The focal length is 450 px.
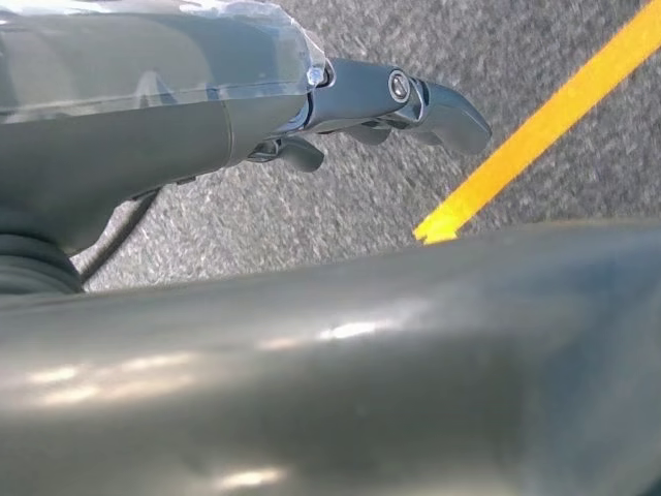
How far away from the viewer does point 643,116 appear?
20.0 centimetres

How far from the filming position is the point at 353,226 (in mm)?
289

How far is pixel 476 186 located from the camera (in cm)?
24.6

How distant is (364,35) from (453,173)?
0.10 metres

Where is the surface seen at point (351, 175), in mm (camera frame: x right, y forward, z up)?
(14, 283, 46)

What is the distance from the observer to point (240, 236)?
13.31 inches

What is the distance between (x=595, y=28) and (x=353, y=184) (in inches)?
6.02

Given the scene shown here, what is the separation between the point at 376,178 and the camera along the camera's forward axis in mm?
275

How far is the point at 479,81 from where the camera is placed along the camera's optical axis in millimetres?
234

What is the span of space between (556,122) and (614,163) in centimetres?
3.5

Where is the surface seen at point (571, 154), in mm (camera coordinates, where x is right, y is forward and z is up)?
(124, 219, 48)

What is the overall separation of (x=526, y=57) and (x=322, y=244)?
0.17 m

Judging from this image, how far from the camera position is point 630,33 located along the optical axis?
7.74 inches

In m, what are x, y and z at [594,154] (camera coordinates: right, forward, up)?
(0.133, 0.214, 0.047)

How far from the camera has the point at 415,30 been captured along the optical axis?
0.25 m

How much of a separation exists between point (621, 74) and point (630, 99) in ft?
0.04

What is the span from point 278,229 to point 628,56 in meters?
0.23

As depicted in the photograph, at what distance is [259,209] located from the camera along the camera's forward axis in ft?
1.06
